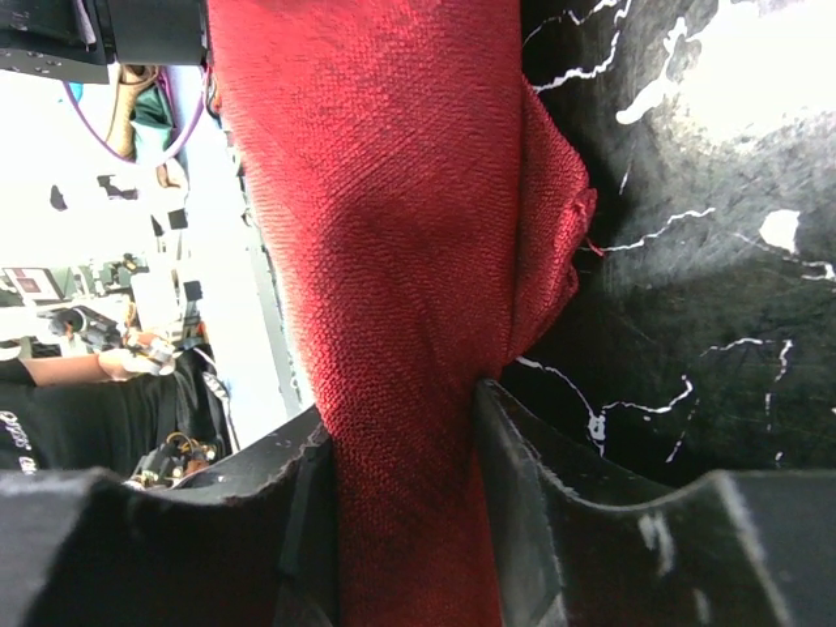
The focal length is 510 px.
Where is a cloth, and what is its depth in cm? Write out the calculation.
Position in the image: (422, 196)
Edges: (292, 327), (569, 263)
Size in the image = √((569 - 292)² + (327 - 263)²) = 284 px
Real size ≈ 5.8 cm
Distance from the camera = focal length × real size / size in the image = 510 × 5.8 / 284 = 10.4 cm
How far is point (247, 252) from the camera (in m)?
0.403
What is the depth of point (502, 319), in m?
0.116
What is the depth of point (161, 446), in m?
0.982
